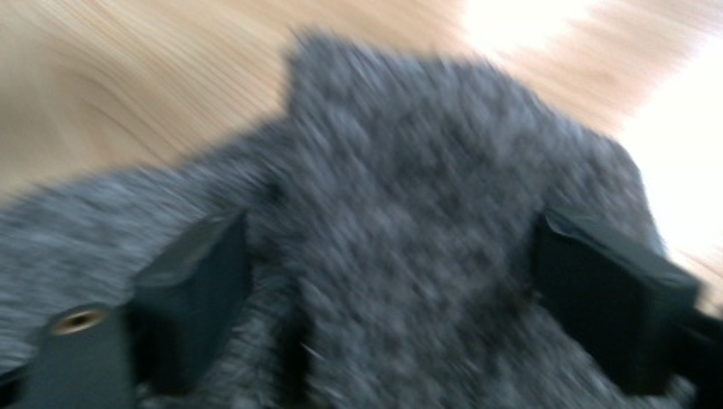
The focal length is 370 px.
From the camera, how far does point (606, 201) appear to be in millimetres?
95

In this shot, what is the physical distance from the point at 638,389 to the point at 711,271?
12.0cm

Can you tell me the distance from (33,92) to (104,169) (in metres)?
0.08

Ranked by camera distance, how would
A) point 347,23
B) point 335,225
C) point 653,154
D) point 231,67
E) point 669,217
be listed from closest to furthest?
point 335,225, point 669,217, point 653,154, point 231,67, point 347,23

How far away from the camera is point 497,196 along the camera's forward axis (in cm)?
8.6

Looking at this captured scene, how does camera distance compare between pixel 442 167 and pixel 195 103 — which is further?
pixel 195 103

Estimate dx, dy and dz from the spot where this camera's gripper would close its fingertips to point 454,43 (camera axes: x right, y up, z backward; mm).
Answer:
(52, 110, -126)

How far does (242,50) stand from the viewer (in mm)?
226

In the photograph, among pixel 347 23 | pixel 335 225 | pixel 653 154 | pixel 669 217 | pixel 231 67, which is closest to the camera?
pixel 335 225

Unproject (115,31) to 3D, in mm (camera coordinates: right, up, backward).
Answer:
(-157, 110, -235)

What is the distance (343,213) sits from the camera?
81 millimetres

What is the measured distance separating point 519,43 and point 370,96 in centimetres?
20.4

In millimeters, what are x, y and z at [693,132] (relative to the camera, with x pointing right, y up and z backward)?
(174, 38, -192)

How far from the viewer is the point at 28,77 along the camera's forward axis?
0.664 feet

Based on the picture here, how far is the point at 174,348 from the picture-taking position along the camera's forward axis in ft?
0.20

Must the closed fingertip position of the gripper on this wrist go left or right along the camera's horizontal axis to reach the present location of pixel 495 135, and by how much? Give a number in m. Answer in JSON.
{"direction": "right", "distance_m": 0.023}

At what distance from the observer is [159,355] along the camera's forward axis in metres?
0.06

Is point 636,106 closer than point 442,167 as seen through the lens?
No

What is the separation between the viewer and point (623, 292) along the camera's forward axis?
6.5 centimetres

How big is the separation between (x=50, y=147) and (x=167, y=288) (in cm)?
16.2

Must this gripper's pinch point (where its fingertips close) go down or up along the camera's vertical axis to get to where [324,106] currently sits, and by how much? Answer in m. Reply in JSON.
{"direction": "up", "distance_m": 0.028}

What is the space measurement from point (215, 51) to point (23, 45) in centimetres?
11.5

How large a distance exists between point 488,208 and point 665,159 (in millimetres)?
152

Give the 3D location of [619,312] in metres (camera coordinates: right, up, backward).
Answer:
(0.046, -0.019, -0.065)

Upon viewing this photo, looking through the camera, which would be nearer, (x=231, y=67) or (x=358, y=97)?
(x=358, y=97)

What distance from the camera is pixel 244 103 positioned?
19.5cm

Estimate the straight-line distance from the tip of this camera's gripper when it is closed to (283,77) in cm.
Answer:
13.5
